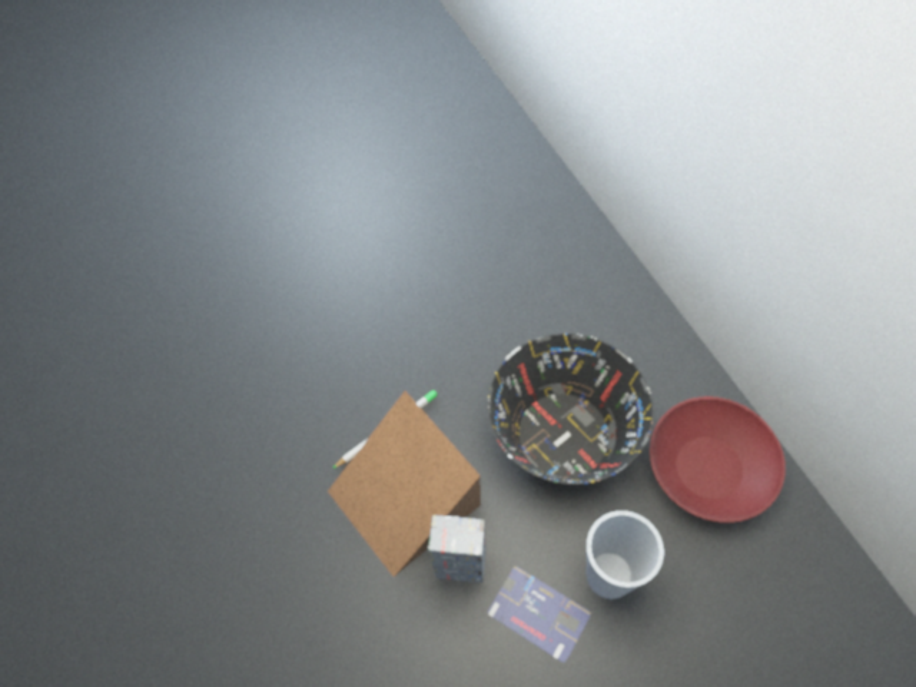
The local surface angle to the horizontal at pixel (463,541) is 0°.
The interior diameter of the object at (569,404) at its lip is 16.2 centimetres.
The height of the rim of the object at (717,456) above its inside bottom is 3.1 centimetres.
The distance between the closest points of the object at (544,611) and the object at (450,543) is 1.8 centimetres.
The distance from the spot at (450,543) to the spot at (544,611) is 14.6 centimetres.
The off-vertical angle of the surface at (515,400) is 24°.
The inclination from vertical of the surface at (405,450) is 51°.
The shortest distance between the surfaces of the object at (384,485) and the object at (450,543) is 0.7 centimetres.
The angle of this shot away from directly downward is 29°.
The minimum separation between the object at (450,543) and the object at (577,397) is 7.0 centimetres.
